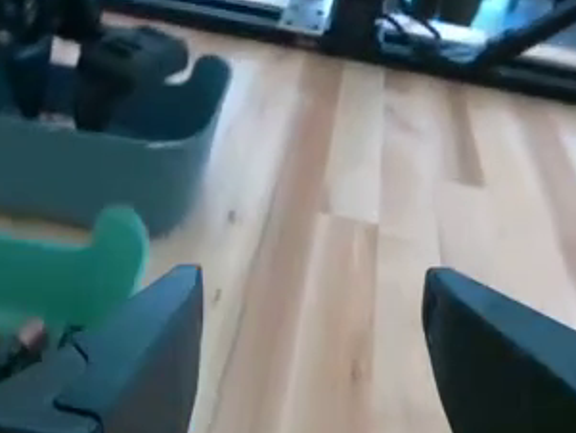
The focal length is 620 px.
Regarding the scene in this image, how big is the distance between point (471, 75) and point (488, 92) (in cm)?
2.8

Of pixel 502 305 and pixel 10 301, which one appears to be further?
pixel 10 301

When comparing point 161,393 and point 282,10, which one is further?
point 282,10

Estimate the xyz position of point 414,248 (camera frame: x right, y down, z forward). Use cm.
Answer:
(9.1, 2.3, 45.6)

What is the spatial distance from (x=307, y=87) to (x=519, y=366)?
0.596 metres

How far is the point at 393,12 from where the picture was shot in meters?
0.677

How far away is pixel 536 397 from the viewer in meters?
0.073

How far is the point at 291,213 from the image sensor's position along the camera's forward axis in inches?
18.39

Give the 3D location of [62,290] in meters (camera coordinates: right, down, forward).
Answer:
(-0.114, 0.037, 0.309)

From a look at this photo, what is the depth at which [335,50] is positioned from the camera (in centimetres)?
71.2

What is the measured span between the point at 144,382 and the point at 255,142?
481 millimetres

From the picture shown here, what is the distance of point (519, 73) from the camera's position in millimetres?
705

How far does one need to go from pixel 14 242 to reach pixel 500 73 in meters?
0.574

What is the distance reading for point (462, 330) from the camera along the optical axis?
91mm

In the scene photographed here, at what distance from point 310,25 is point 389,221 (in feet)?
1.120

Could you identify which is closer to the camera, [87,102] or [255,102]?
[87,102]

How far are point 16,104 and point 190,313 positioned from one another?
39.1cm

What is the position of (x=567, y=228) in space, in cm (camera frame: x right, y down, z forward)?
(22.3, 1.0, 50.5)

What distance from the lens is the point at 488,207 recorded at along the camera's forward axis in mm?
515

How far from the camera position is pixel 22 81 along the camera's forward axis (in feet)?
1.344

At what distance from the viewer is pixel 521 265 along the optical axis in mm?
458

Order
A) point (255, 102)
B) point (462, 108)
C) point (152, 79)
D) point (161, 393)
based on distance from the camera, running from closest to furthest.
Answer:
point (161, 393) < point (152, 79) < point (255, 102) < point (462, 108)

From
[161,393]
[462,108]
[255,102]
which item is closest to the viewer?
[161,393]
